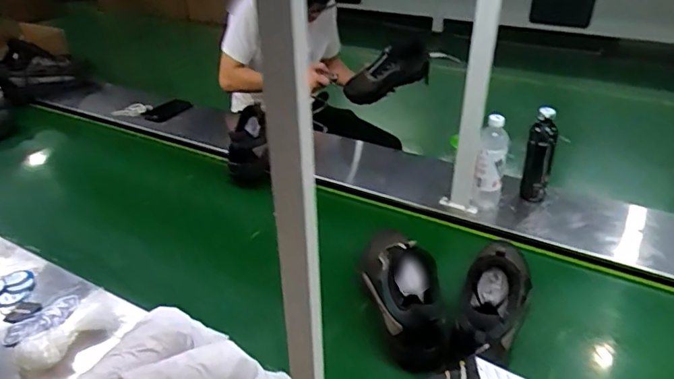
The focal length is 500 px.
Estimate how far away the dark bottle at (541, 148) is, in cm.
115.9
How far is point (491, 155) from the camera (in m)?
1.12
